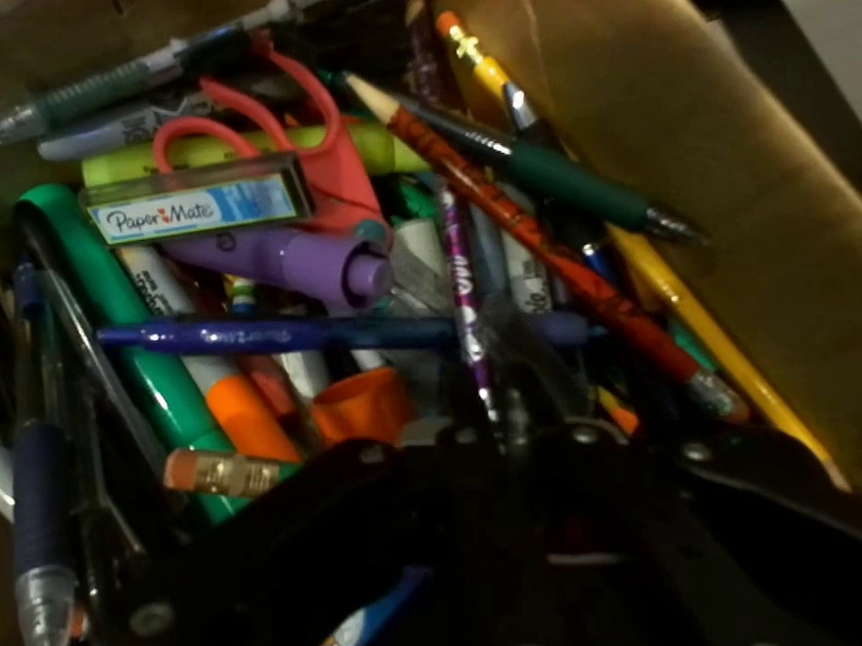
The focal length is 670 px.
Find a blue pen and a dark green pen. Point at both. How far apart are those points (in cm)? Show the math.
Blue pen: at (45, 575), depth ~ 12.6 cm
Dark green pen: at (526, 161), depth ~ 18.3 cm
Offset across the image ~ 13.9 cm
Depth offset = 18.3 - 12.6 = 5.7 cm
Distance = sqrt(offset across the image**2 + depth offset**2) = sqrt(13.9**2 + 5.7**2) = 15.0 cm
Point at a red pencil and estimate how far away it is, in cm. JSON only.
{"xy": [619, 314], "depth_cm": 18.0}
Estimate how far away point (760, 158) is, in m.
0.15
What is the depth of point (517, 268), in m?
0.19
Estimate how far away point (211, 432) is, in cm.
17.8
